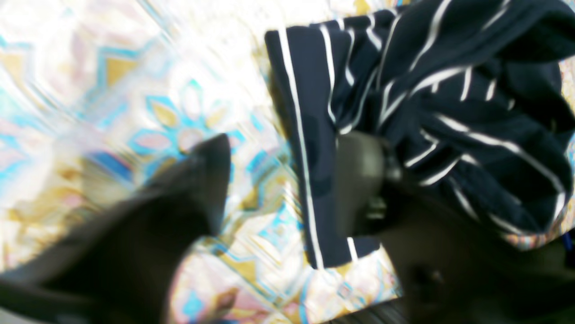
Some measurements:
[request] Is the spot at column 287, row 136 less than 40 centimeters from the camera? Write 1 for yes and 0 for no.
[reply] 1
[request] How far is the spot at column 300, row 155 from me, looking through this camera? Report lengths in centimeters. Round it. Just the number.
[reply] 17
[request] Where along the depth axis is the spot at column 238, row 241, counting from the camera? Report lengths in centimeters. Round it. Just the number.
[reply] 17
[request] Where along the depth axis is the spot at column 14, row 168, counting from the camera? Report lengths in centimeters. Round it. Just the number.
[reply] 12
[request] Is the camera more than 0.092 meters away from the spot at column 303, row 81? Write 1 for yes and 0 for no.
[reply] 1
